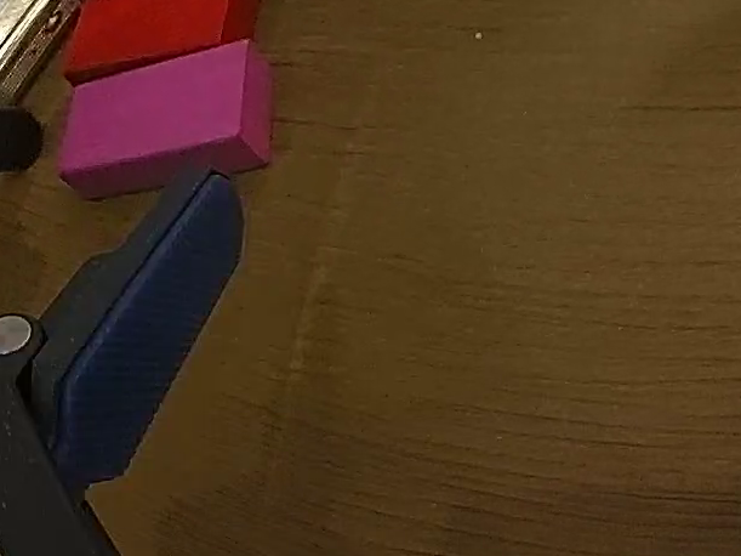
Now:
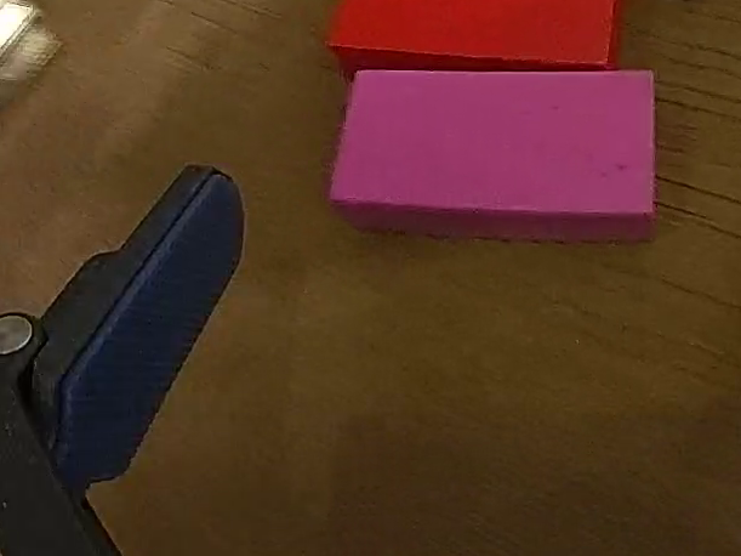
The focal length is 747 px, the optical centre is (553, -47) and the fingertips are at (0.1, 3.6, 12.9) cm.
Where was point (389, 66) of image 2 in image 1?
[95, 77]
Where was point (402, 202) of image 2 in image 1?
[99, 164]
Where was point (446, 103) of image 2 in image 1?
[128, 88]
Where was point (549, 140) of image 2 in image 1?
[181, 97]
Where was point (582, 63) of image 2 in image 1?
[206, 44]
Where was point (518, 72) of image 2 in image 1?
[168, 60]
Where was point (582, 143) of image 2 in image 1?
[201, 99]
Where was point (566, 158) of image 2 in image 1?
[190, 107]
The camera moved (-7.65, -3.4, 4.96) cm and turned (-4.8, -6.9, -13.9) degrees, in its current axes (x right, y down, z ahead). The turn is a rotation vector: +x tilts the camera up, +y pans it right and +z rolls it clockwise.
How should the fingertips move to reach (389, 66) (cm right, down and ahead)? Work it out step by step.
In image 1: (95, 77)
Lens distortion: too large to triangulate
Depth by eye ~ 15.5 cm
Right of the camera = (x - centre x) * depth / focal length = (389 - 553) * 15.5 / 747 = -3.4 cm
Down from the camera = (y - centre y) * depth / focal length = (66 - (-47)) * 15.5 / 747 = 2.3 cm
From the fingertips = (right, down, depth) - fingertips = (-3.4, 2.3, 15.5) - (0.1, 3.6, 12.9) = (-3.5, -1.3, 2.6) cm
Between the fingers? no
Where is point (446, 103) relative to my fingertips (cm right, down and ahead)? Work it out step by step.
In image 1: (128, 88)
Lens distortion: too large to triangulate
Depth by eye ~ 14.1 cm
Right of the camera = (x - centre x) * depth / focal length = (446 - 553) * 14.1 / 747 = -2.0 cm
Down from the camera = (y - centre y) * depth / focal length = (103 - (-47)) * 14.1 / 747 = 2.8 cm
From the fingertips = (right, down, depth) - fingertips = (-2.0, 2.8, 14.1) - (0.1, 3.6, 12.9) = (-2.1, -0.8, 1.2) cm
Between the fingers? maybe
